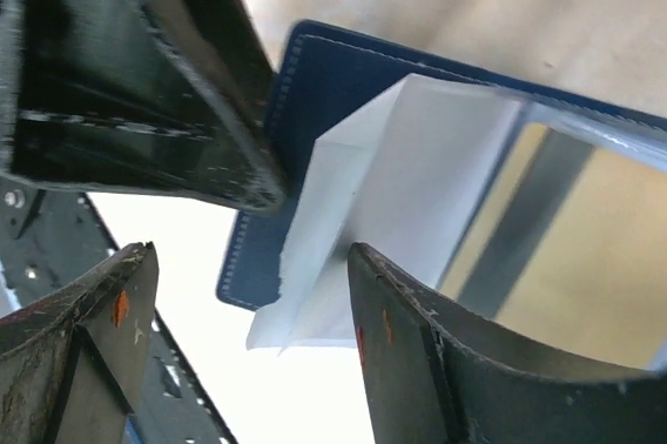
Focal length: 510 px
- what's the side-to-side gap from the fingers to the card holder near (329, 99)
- Right: 2 cm.
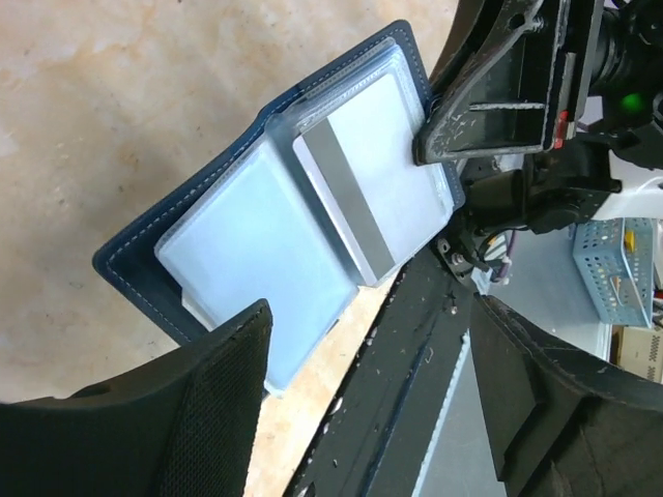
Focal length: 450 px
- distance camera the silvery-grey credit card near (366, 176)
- 20 cm.
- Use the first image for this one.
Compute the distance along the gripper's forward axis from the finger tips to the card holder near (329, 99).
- 3 cm.
